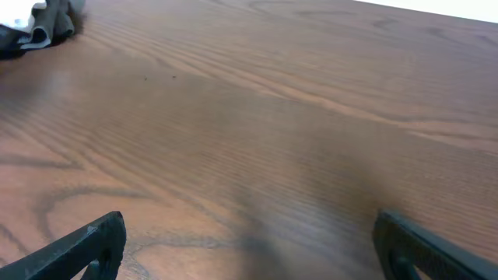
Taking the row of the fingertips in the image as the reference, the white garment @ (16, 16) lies above it.
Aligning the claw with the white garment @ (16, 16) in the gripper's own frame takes 0.317 m left and 0.081 m up.
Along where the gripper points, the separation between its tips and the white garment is 0.308 m.
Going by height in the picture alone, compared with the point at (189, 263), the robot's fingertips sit higher.
